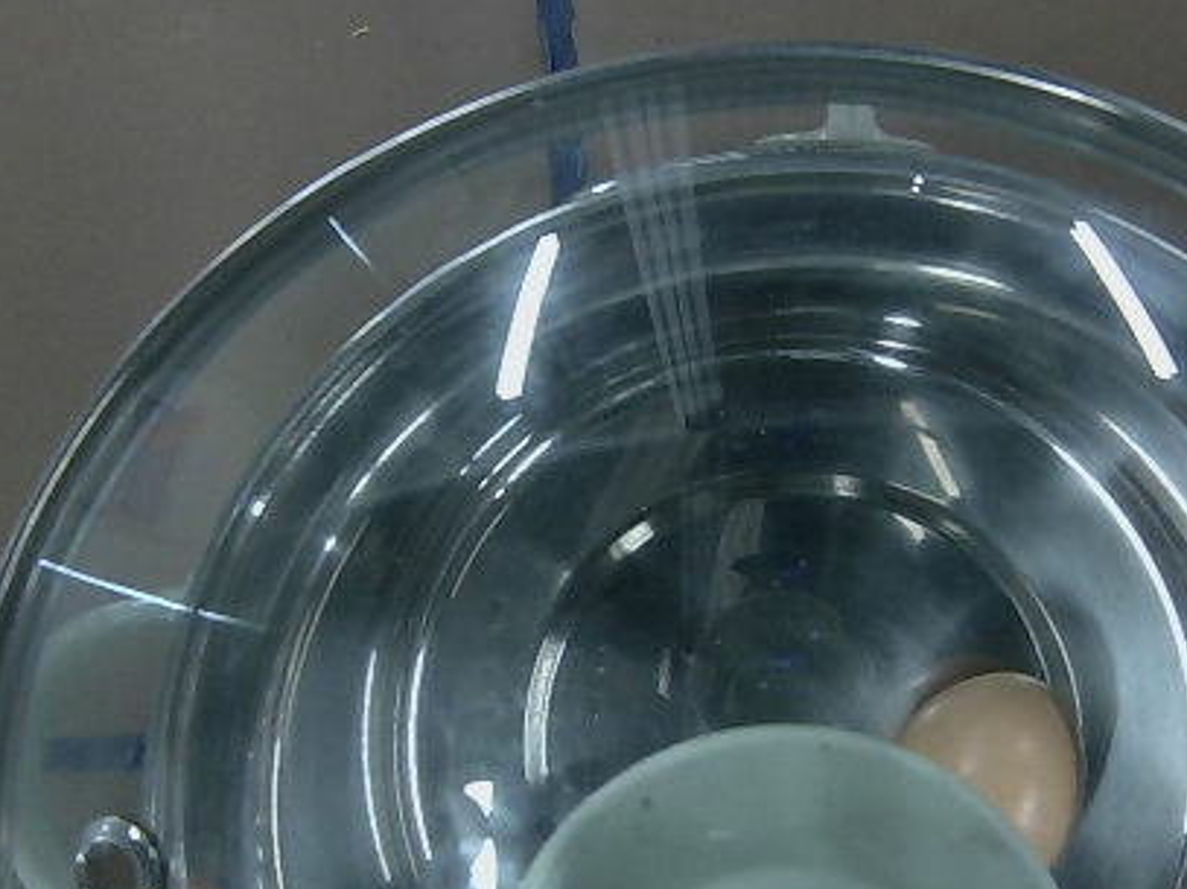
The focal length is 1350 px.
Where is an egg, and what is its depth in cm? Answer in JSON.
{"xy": [995, 727], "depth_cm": 28.6}
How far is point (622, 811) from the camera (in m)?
0.155
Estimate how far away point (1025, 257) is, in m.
0.209
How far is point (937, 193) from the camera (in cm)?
20.4
